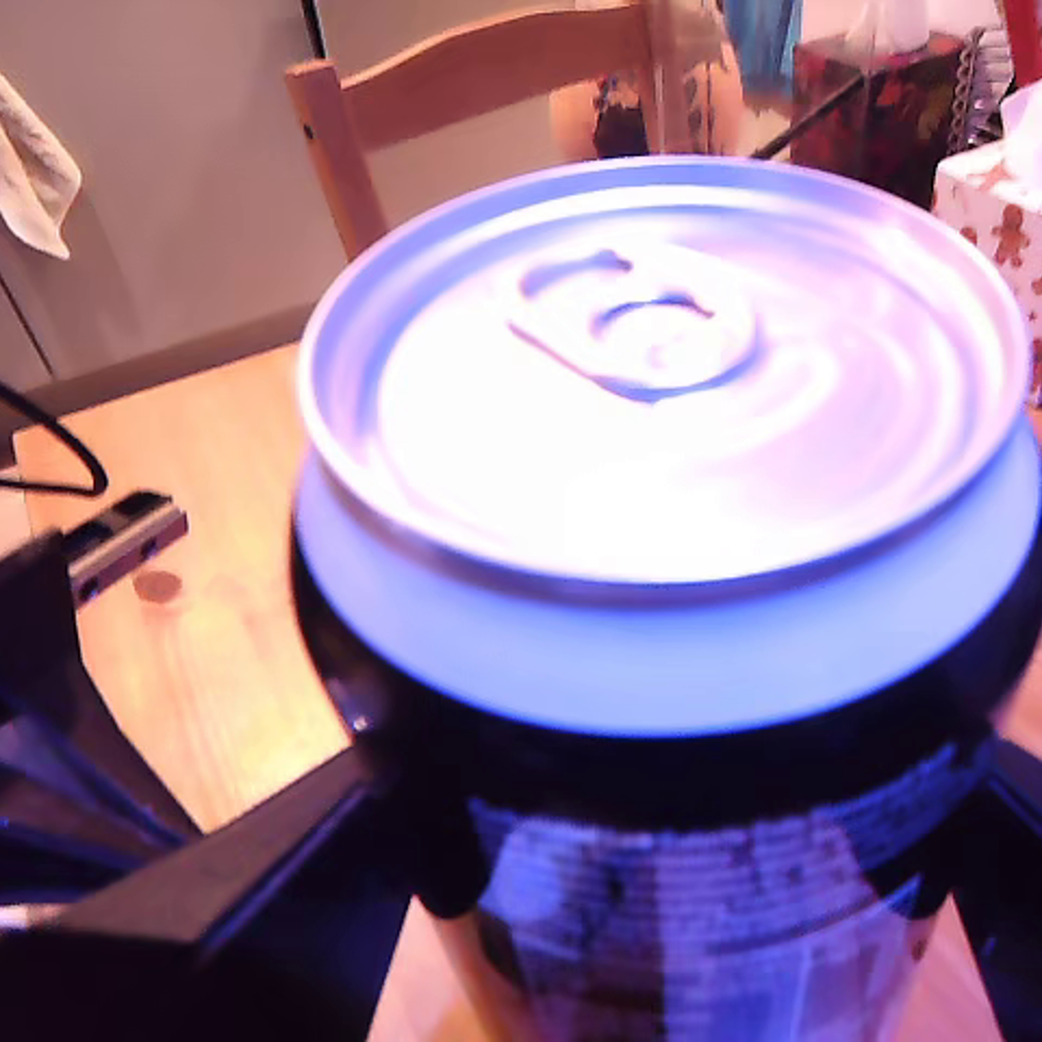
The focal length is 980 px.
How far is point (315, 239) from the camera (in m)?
1.86
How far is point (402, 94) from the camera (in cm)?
72.4
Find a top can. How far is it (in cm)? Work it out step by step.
Location: (634, 370)
Edges: (300, 372), (1027, 372)
Size in the image = 1027 − 300 = 727 px
True size ≈ 5.1 cm
Depth = focal length × true size ÷ size in the image = 980 × 5.1 ÷ 727 = 6.9 cm
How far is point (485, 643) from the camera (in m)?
0.06
